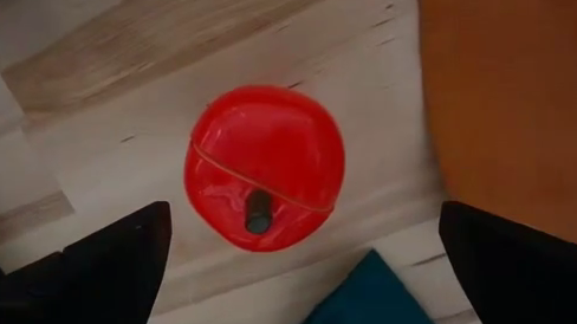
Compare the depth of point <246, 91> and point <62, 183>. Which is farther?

Point <62, 183> is further away.

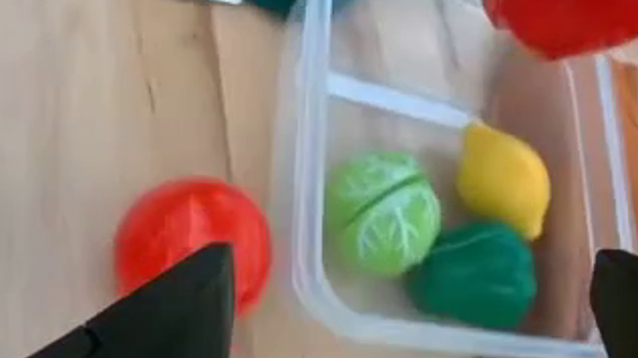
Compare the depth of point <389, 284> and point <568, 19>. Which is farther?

Point <389, 284> is further away.

